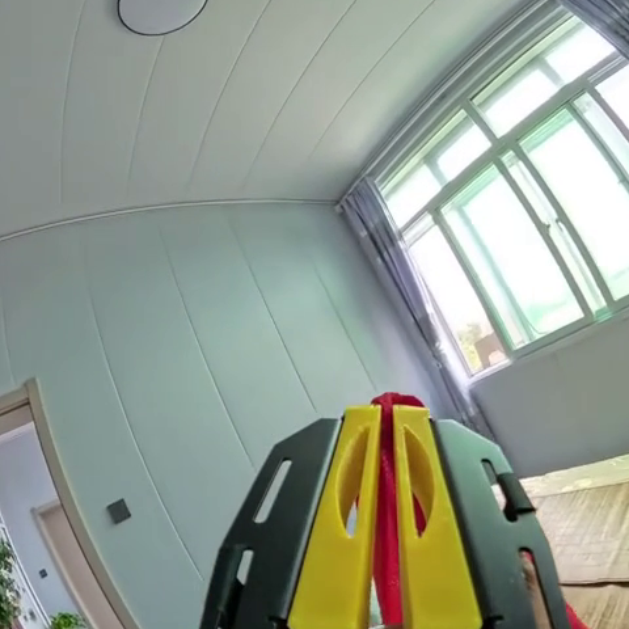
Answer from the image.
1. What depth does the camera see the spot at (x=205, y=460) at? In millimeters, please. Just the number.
2023
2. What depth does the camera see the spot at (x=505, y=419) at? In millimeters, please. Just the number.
2522
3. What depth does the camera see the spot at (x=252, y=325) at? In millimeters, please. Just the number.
2649
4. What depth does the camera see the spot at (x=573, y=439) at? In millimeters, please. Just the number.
2022
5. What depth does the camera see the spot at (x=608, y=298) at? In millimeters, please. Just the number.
1886
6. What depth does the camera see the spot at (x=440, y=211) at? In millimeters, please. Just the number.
3014
